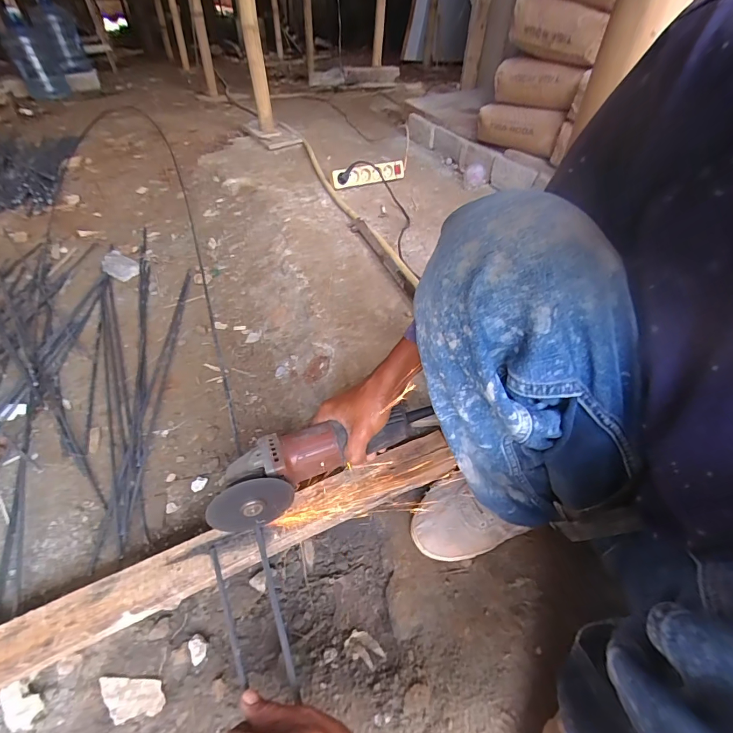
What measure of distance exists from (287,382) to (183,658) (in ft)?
1.486

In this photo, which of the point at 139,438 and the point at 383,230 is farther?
the point at 383,230

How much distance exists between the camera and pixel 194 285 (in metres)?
1.030

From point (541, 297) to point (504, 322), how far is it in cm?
3.0

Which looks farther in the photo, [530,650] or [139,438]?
[139,438]

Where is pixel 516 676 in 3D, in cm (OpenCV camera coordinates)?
(17.0, 35.0, 44.6)

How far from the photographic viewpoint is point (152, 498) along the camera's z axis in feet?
2.095

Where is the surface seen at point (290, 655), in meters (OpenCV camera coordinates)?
(-0.092, 0.349, 0.478)

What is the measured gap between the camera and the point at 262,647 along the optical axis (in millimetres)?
488

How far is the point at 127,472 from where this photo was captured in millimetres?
656

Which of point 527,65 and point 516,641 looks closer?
point 516,641

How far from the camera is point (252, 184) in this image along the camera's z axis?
1.316m

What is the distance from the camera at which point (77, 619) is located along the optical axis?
17.65 inches

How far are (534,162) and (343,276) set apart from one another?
0.756 meters

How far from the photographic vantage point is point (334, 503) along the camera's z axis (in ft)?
1.724

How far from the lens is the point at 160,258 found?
44.31 inches

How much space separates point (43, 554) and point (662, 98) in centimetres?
83.1

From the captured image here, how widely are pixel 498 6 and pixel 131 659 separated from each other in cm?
234.8

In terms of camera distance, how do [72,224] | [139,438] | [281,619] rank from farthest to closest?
[72,224] > [139,438] > [281,619]

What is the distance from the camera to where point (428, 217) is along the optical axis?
1221mm

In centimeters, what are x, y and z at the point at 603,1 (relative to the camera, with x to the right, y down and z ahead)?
(56.7, -87.2, 94.5)

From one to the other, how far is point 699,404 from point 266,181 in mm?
1369

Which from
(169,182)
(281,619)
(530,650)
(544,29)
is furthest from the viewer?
(169,182)
